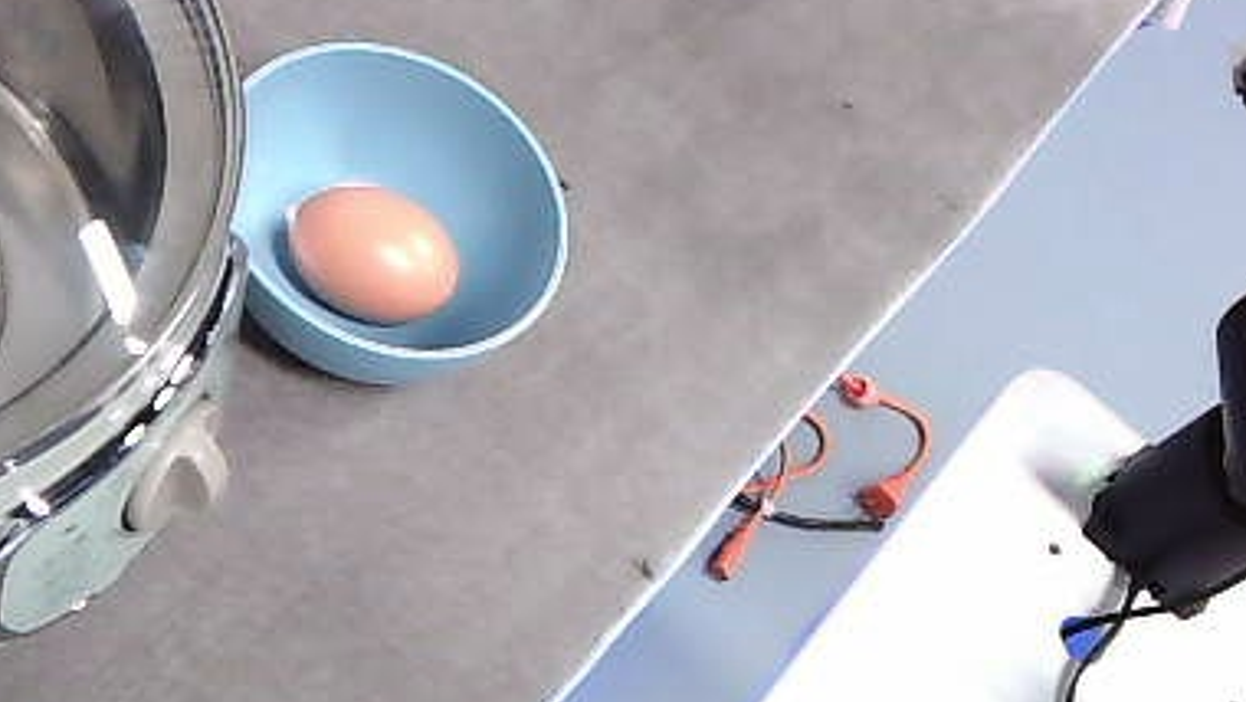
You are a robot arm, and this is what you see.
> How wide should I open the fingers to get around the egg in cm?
roughly 5.6 centimetres
